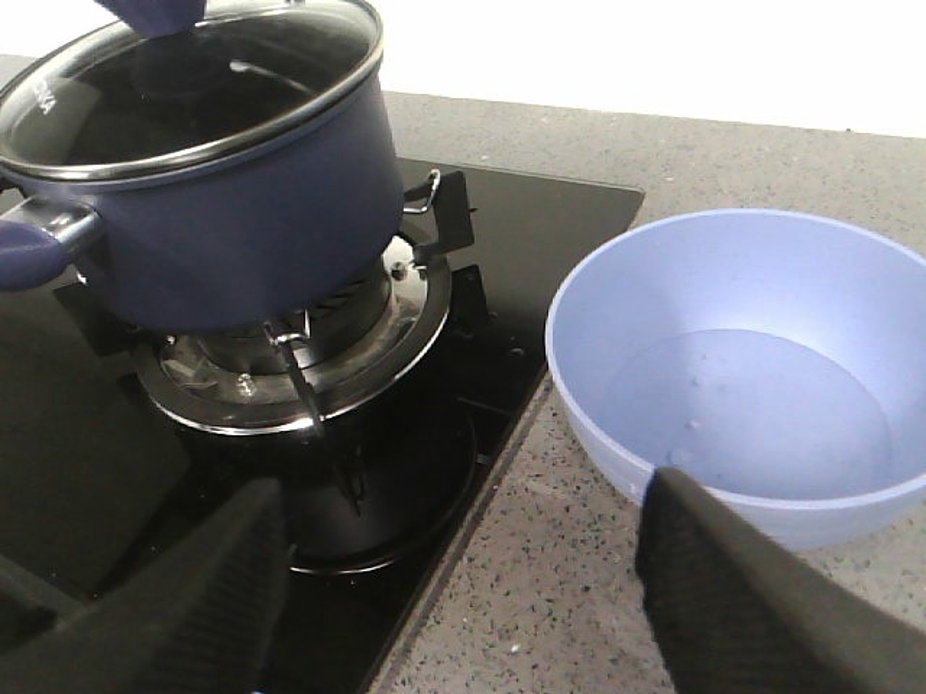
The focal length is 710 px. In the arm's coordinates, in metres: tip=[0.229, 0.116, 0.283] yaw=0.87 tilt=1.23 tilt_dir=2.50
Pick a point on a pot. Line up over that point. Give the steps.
Pot: at (210, 169)
Going straight down, the gripper lands: below the picture
Error right in the picture ≈ -0.091 m
Error up in the picture ≈ 0.162 m
Picture right, in the arm's axes = (cos(yaw), sin(yaw)) = (cos(0.87), sin(0.87)) = (0.645, 0.764)
Picture up, in the arm's axes = (-sin(yaw), cos(yaw)) = (-0.764, 0.645)
Move = error right × picture right + error up × picture up = -0.091 × (0.645, 0.764) + 0.162 × (-0.764, 0.645) = (-0.182, 0.035) m
Target = tip + move = (0.229, 0.116) + (-0.182, 0.035) = (0.047, 0.151) m
Distance to move = √((-0.182)² + 0.035²) = 0.185 m
Lined up before the move (within 0.02 m)? 0.185 ≥ 0.02, so no
